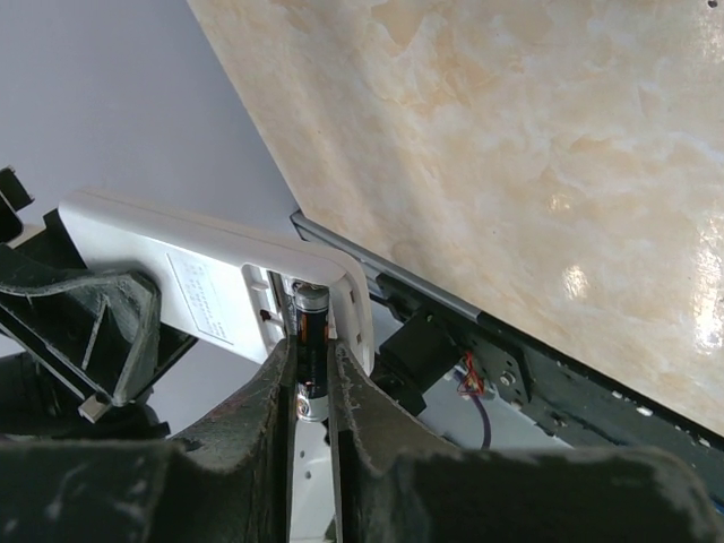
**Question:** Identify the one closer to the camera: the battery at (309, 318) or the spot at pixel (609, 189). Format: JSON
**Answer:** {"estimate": "battery at (309, 318)"}

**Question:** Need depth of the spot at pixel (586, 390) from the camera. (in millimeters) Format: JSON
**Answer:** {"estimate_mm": 368}

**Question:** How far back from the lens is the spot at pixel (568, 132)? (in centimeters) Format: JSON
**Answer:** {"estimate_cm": 23}

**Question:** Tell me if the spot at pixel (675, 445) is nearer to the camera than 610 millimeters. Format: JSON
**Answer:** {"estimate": true}

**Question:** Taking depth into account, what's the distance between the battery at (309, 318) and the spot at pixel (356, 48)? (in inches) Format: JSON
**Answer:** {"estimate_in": 9}

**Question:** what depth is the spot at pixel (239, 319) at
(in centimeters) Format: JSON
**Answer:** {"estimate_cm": 16}

